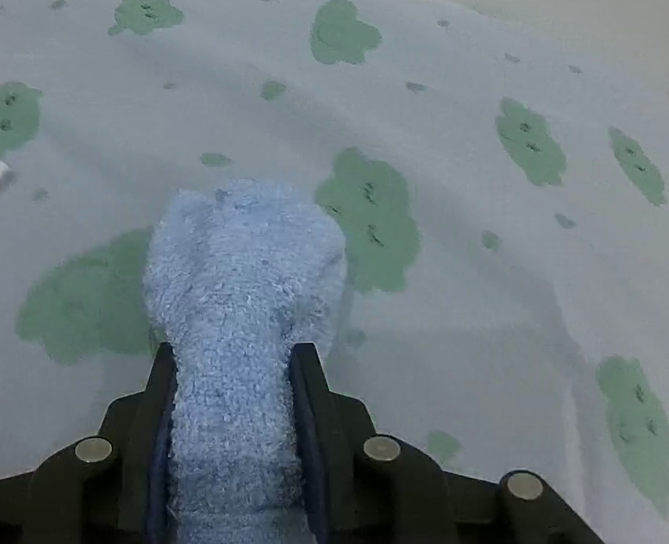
Prompt: Find the distance between pixel (55, 180) and the blue towel at (240, 282).
Response: 11.3 centimetres

Prompt: Find the distance between pixel (18, 259) and pixel (451, 124).
Response: 20.9 centimetres

Prompt: Find the distance between pixel (230, 106) and pixel (227, 291).
Response: 12.5 centimetres

Prompt: Find the distance between pixel (292, 170) and pixel (7, 372).
Response: 13.6 centimetres

Prompt: am i right that the blue towel at (240, 282) is further from camera than pixel (292, 170)
Answer yes or no.
Response: No

Prompt: Let me know the depth of pixel (227, 291).
Response: 12.5 centimetres

